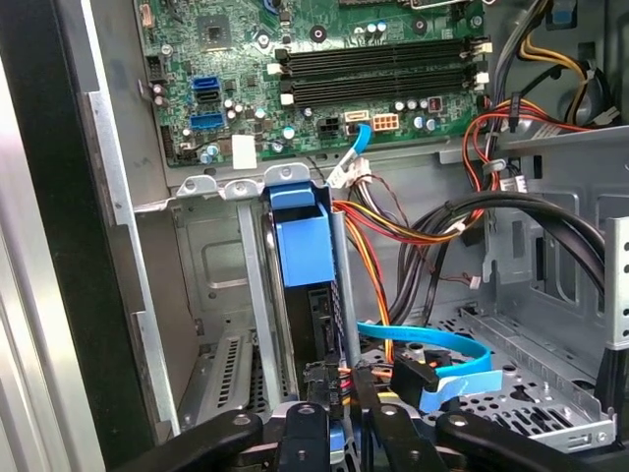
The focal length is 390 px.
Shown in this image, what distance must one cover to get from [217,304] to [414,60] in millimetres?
244

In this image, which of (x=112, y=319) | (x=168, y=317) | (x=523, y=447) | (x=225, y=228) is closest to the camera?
(x=523, y=447)

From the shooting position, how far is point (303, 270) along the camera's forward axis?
0.524ft

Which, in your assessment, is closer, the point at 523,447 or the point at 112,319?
the point at 523,447

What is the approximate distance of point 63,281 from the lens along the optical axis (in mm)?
132

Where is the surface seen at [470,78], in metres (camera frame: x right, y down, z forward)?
(0.117, -0.122, 0.290)

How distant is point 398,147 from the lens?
31.5 cm

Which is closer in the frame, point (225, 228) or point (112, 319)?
point (112, 319)

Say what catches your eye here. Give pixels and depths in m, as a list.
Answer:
- disk [302, 247]: 0.158 m

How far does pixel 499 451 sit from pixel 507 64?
0.953 feet

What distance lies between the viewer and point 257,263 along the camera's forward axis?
161 millimetres

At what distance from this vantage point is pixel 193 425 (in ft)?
0.658

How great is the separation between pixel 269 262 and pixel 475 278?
23.3 centimetres

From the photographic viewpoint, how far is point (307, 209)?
16.0 cm

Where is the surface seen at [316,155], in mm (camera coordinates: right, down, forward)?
(2, -66, 303)

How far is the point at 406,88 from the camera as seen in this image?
0.953 ft

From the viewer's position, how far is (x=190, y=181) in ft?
0.484

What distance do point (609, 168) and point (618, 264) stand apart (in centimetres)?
6.4
